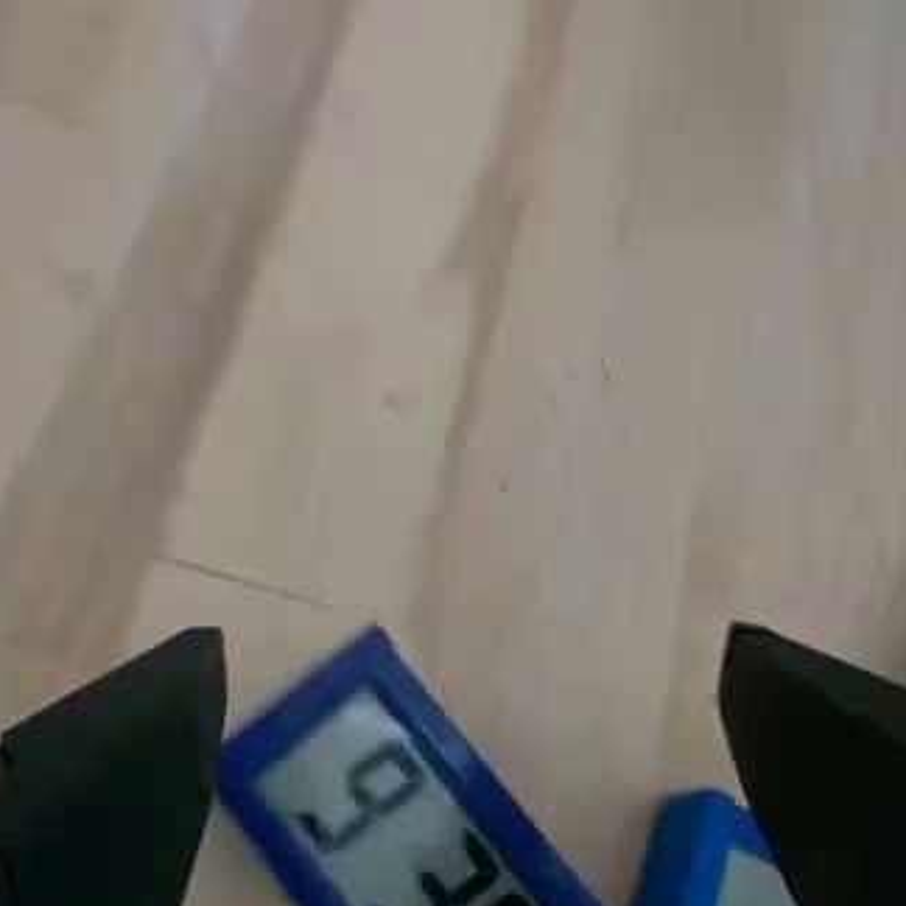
1. Lateral alignment with the digit display located at 378,837: which direction should the gripper move?
left
2. Looking at the photo, should the gripper move up or down to decrease its distance from the digit display located at 378,837?
down
